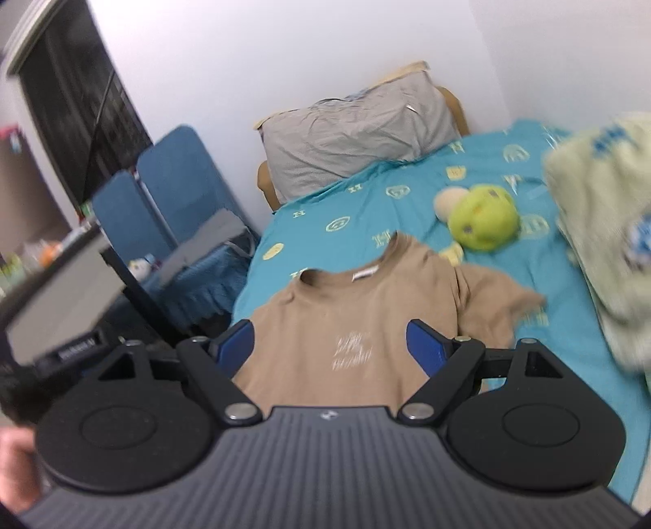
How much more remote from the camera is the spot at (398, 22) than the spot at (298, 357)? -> Just about 46.3 centimeters.
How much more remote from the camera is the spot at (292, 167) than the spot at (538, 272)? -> Just about 63.0 centimeters.
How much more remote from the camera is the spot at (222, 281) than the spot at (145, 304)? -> Just about 28.2 centimeters.
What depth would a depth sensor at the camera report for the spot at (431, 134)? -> The spot at (431, 134) sits about 91.9 centimeters away.
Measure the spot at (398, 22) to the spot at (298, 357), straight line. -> It's about 119.6 centimeters.
